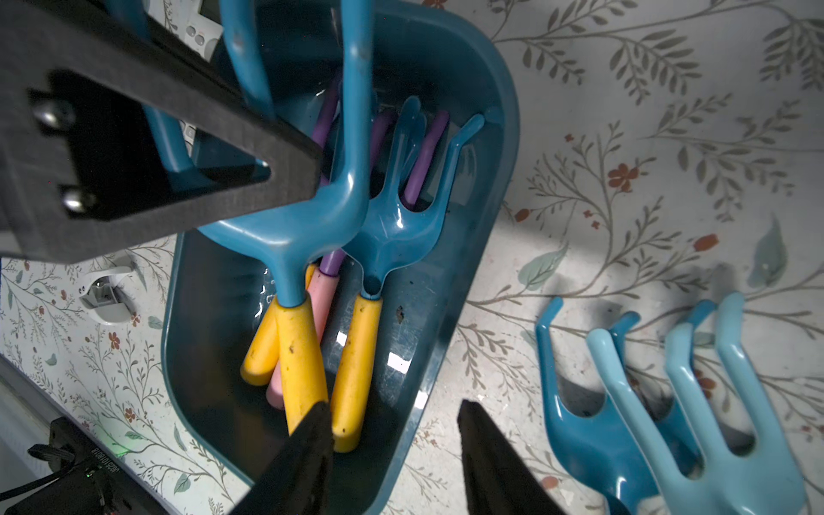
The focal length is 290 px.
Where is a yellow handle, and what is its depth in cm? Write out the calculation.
Location: (350, 394)
Opposite edges: (339, 452), (368, 300)
Apparent size = sqrt((368 - 339)^2 + (452 - 300)^2) = 155 px
Physical size ≈ 9.0 cm
Depth = focal length * physical size / apparent size = 290 * 9.0 / 155 = 16.8 cm
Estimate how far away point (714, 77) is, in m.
0.138
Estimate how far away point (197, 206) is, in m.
0.083
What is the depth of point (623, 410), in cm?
14.8
